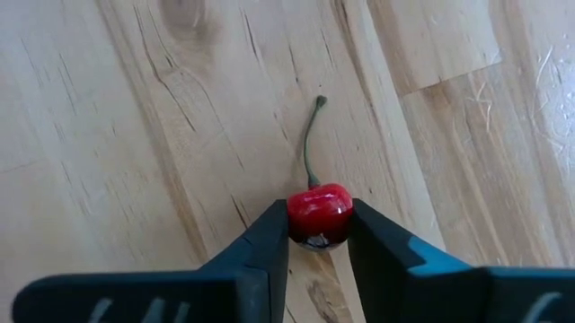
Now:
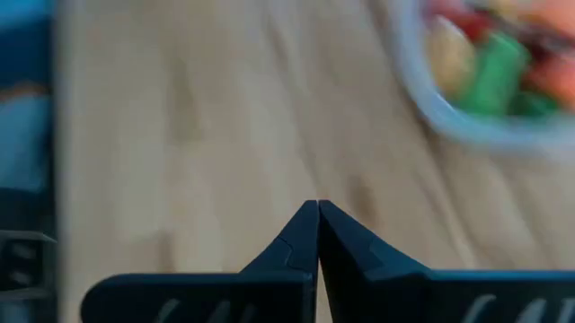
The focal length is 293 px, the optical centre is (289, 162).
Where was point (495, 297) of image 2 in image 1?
on the gripper
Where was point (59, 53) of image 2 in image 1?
out of view
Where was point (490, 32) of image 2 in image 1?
out of view
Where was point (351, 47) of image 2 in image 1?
out of view
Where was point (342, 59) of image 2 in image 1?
out of view
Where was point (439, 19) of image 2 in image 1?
out of view
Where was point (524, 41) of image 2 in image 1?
out of view
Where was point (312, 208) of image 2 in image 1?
on the gripper
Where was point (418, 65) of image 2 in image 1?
out of view
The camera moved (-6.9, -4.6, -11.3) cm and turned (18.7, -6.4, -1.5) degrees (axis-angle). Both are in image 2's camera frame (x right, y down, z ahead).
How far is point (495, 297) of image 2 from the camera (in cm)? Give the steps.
Same point in image 1: it moves with the camera, so can't triangulate
Estimated depth ≈ 3.5 cm
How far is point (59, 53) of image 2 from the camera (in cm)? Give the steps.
Same point in image 1: out of view, so can't triangulate
Estimated depth ≈ 30.9 cm
